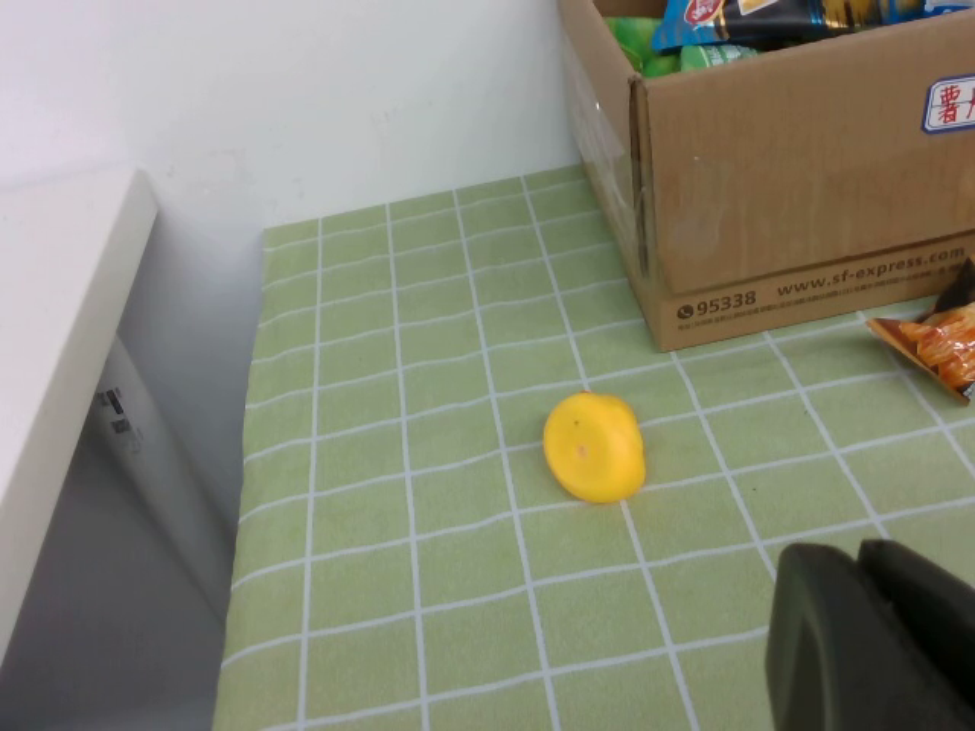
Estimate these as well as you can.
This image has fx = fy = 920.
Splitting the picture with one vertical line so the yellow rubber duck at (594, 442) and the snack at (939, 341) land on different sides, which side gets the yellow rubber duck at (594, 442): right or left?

Left.

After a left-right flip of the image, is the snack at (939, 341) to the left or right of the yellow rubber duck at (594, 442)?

Left.

